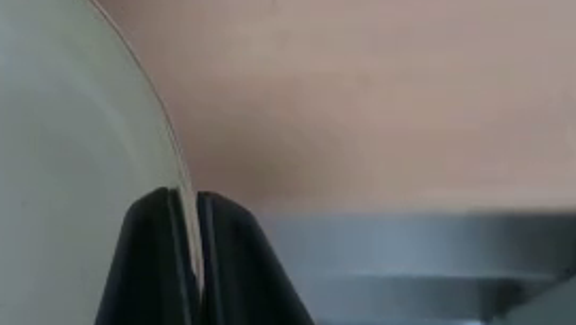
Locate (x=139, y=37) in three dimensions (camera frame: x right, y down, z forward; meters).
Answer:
(-0.054, -0.046, 0.255)

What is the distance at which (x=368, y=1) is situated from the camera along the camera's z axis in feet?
0.854

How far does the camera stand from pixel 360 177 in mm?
246

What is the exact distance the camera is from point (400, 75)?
0.841 ft

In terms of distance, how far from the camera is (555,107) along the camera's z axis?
25.2cm

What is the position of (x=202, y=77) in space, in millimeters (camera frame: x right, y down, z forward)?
(-31, -31, 254)

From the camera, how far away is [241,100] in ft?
0.836

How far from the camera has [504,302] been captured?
2.523 feet

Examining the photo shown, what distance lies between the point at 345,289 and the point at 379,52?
2.188 ft

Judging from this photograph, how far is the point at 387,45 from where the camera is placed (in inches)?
10.17

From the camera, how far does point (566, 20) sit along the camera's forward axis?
257mm

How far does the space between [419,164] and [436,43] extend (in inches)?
1.68

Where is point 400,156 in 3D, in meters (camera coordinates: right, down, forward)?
(0.036, -0.002, 0.249)

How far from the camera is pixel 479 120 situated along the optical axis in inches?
9.93
